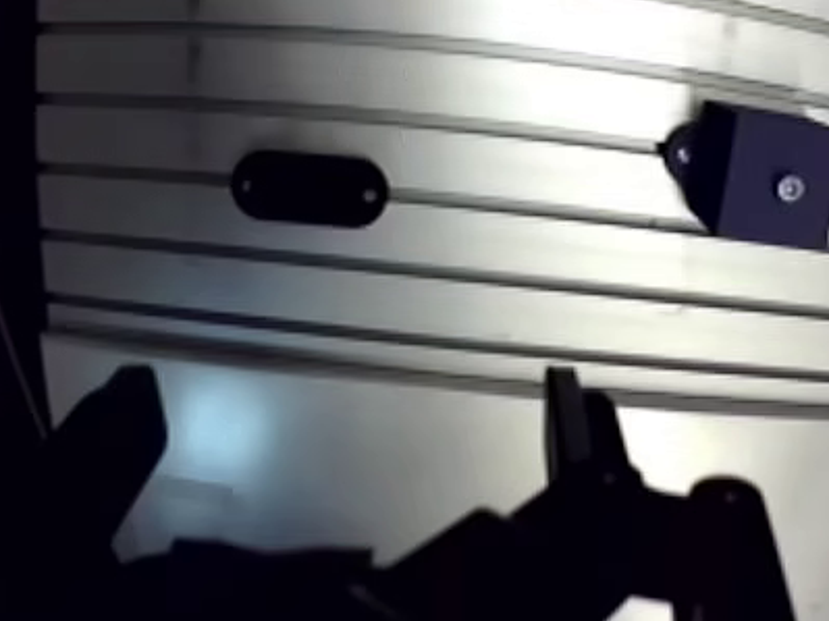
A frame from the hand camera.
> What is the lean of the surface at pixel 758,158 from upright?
roughly 89°
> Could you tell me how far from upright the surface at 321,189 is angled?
roughly 68°
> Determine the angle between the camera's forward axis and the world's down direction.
roughly 21°
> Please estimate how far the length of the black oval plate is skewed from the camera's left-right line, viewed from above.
roughly 6°
